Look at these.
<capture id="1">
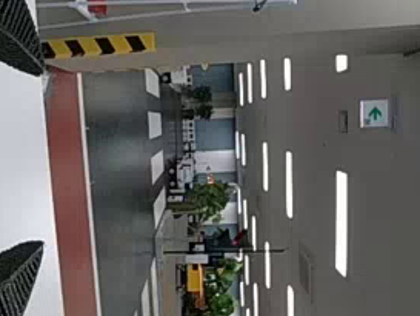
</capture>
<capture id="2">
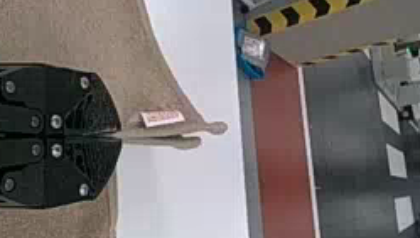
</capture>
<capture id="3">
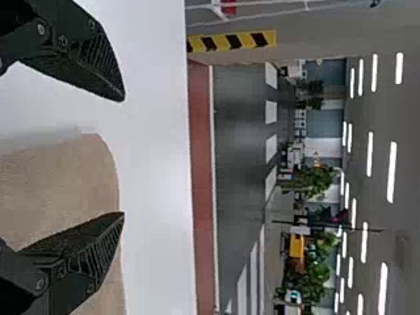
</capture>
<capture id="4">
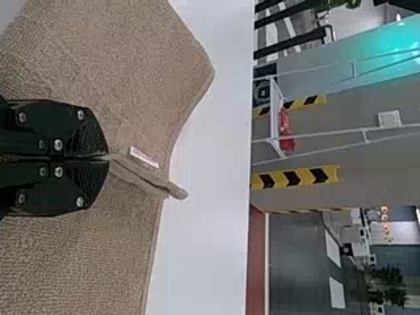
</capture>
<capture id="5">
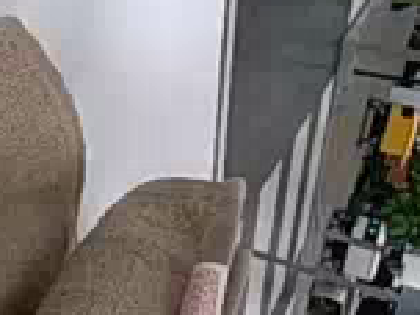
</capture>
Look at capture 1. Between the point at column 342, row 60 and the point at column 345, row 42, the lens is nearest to the point at column 345, row 42.
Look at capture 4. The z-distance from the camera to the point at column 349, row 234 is 7.81m.
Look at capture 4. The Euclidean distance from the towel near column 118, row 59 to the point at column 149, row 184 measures 0.12m.
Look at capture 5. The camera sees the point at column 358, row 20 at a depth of 6.98m.
